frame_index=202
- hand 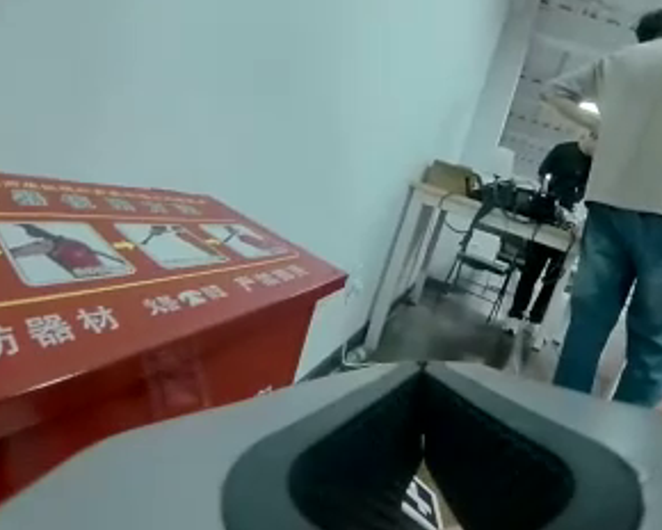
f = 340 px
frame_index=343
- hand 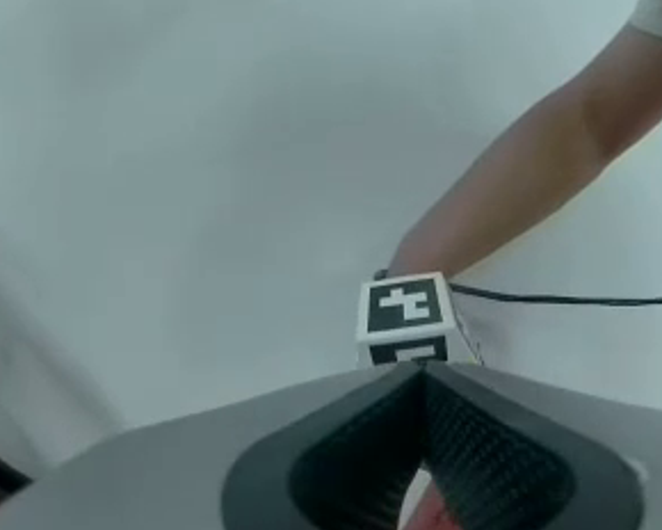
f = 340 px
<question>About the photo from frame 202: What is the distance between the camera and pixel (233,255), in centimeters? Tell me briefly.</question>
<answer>24.7 centimeters, roughly.</answer>
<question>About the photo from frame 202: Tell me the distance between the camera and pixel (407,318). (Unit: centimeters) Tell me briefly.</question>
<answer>Approximately 199.3 centimeters.</answer>
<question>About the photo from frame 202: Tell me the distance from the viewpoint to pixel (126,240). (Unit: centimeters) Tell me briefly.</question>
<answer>19.7 centimeters, roughly.</answer>
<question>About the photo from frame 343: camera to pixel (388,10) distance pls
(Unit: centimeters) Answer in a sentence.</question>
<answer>Its depth is about 30.5 centimeters.</answer>
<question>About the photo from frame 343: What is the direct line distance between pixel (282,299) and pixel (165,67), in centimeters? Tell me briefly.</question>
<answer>Estimated: 27.5 centimeters.</answer>
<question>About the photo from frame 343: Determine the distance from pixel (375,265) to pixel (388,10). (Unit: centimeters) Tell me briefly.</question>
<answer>28.2 centimeters</answer>
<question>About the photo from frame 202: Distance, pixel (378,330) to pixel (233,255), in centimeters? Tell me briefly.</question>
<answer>Around 127.8 centimeters.</answer>
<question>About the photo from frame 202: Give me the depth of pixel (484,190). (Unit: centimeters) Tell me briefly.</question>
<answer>116.3 centimeters or so.</answer>
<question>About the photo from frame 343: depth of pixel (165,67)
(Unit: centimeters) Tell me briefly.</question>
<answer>About 32.9 centimeters.</answer>
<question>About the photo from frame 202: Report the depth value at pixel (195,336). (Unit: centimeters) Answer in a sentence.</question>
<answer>I'd estimate 15.6 centimeters.</answer>
